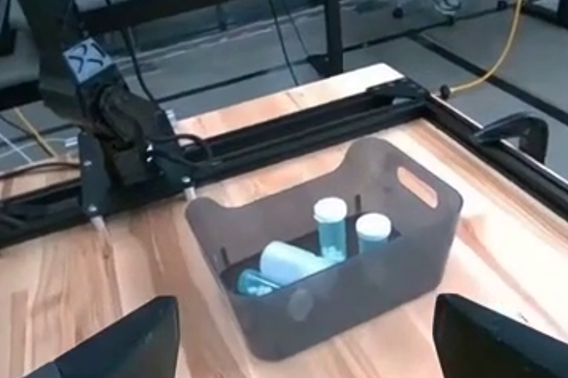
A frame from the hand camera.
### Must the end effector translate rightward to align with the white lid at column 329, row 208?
yes

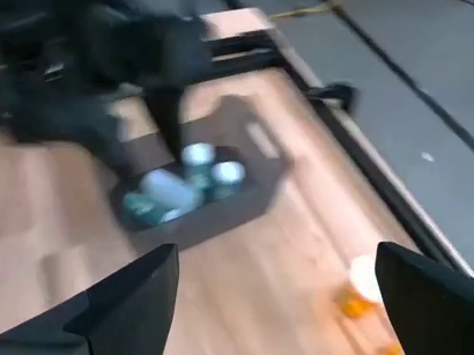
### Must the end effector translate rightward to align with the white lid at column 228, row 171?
no

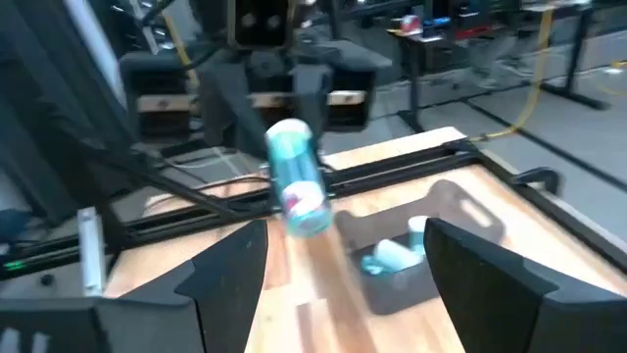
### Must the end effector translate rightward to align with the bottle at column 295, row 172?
no

